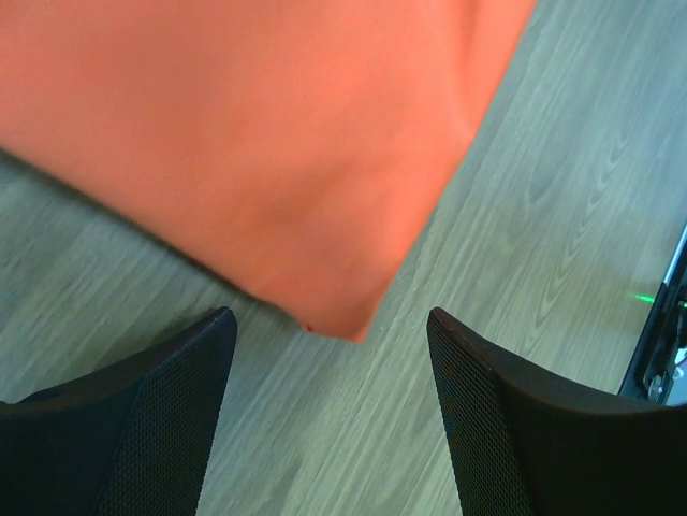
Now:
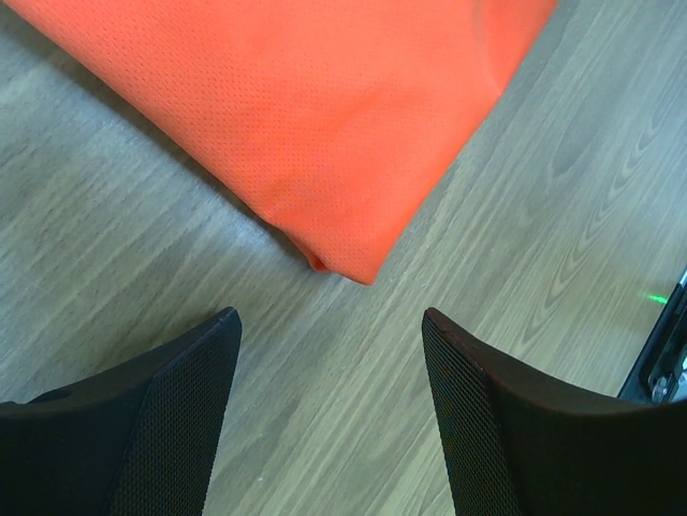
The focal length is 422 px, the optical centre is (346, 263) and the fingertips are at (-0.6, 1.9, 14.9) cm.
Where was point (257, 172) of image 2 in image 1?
[240, 253]
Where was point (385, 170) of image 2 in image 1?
[367, 232]
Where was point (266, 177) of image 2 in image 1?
[250, 257]
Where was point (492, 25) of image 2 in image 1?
[458, 76]
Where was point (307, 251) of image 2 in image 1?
[296, 316]
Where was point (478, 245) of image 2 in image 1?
[464, 279]
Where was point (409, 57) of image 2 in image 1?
[380, 122]
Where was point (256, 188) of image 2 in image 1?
[240, 268]
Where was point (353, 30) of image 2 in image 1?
[324, 107]
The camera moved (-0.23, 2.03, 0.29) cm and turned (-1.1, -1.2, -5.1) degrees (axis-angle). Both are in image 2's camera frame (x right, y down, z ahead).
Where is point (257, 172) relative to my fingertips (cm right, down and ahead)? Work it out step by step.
Match in image 1: (240, 253)
Lens distortion: small
Corrected for the turn = (240, 253) rotated by (1.1, 1.2, 5.1) degrees = (251, 236)
Parallax in y = 236 - 172 = 64 px
Pixels from centre = 236 - 263 = -27 px
Depth = (focal length × move down - pixels from centre × move ahead) / parallax = (422 × 2.03 - (-27) × 0.29) / 64 = (856.66 - (-7.83)) / 64 = 864.49 / 64 = 13.5 cm
Right of the camera = (x - centre x) × depth / focal length = (257 - 346) × 13.5 / 422 = -2.8 cm
Down from the camera = (y - centre y) × depth / focal length = (172 - 263) × 13.5 / 422 = -2.9 cm
From the fingertips = (right, down, depth) - fingertips = (-2.8, -2.9, 13.5) - (-0.6, 1.9, 14.9) = (-2.2, -4.8, -1.4) cm
If I closed now, would that point be between the fingertips? no
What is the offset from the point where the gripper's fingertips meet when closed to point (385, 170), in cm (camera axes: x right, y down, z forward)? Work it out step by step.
Match in image 1: (367, 232)
Lens distortion: small
Corrected for the turn = (367, 232) rotated by (1.1, 1.2, 5.1) degrees = (379, 226)
Parallax in y = 226 - 170 = 56 px
Pixels from centre = 226 - 263 = -37 px
Depth = (focal length × move down - pixels from centre × move ahead) / parallax = (422 × 2.03 - (-37) × 0.29) / 56 = (856.66 - (-10.73)) / 56 = 867.39 / 56 = 15.5 cm
Right of the camera = (x - centre x) × depth / focal length = (385 - 346) × 15.5 / 422 = 1.4 cm
Down from the camera = (y - centre y) × depth / focal length = (170 - 263) × 15.5 / 422 = -3.4 cm
From the fingertips = (right, down, depth) - fingertips = (1.4, -3.4, 15.5) - (-0.6, 1.9, 14.9) = (2.0, -5.3, 0.6) cm
If I closed now, would that point be between the fingertips? no
